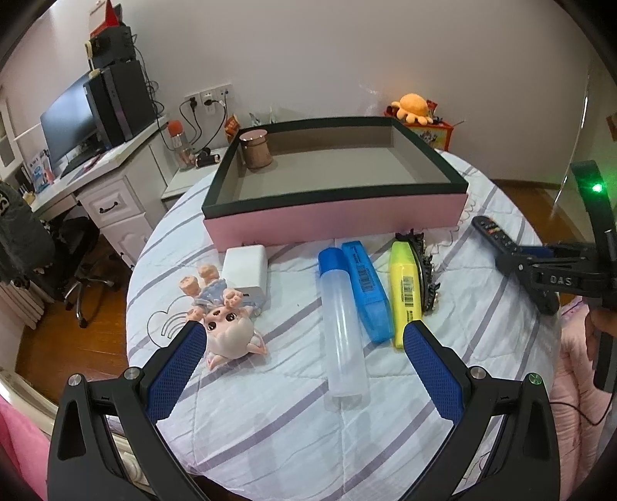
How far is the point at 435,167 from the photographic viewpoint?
0.852ft

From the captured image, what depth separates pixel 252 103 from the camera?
3.238ft

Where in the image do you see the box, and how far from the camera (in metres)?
[331,223], 0.231 metres

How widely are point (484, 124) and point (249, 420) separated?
73.59 inches

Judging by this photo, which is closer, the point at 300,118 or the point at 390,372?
the point at 390,372

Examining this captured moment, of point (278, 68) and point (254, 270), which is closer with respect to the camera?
point (254, 270)

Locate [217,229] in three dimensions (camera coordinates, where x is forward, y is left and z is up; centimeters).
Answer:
(22.6, 8.5, 2.4)

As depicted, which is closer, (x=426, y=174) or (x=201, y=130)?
(x=426, y=174)

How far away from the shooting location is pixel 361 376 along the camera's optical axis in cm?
14.8

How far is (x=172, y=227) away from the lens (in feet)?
0.932

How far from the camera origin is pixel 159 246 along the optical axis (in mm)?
262

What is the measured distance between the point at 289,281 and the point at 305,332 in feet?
0.174

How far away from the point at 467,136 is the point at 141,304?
178.5 cm

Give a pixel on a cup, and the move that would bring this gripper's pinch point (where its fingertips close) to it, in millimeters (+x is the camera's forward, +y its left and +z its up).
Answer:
(255, 149), offset (207, 73, 196)

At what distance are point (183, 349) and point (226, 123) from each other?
1.160 m

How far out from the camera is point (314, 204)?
0.214 m

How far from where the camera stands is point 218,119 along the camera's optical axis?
1.006 meters

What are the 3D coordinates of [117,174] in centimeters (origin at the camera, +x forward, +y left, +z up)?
(61.9, 66.2, 28.5)

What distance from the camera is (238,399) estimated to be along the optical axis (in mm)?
145
